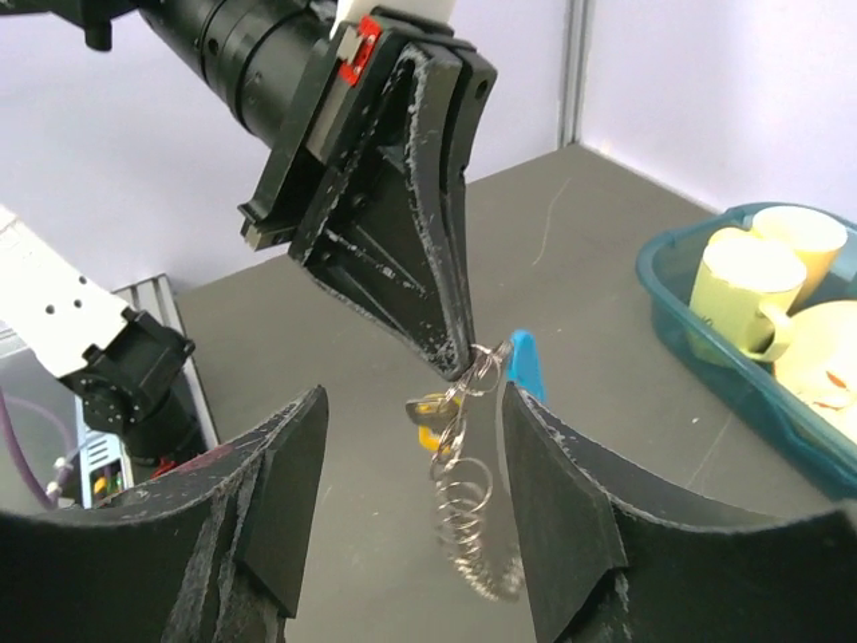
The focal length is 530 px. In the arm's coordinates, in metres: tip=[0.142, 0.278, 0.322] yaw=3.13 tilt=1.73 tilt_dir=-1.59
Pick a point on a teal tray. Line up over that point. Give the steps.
Teal tray: pixel (817, 448)
Where the gripper would land: below the image
Gap right in the image ≈ 0.299 m
Gap up in the image ≈ 0.151 m
Image right, in the arm's axes = (cos(yaw), sin(yaw)) = (cos(3.13), sin(3.13)) = (-1.000, 0.012)
Image up, in the arm's axes = (-sin(yaw), cos(yaw)) = (-0.012, -1.000)
Move = gap right · image right + gap up · image up = 0.299 · (-1.000, 0.012) + 0.151 · (-0.012, -1.000) = (-0.301, -0.147) m
Target = tip + move = (0.142, 0.278) + (-0.301, -0.147) = (-0.159, 0.131) m
Distance to move = √((-0.301)² + (-0.147)²) = 0.335 m
Lined up before the move (within 0.02 m)? 0.335 ≥ 0.02, so no
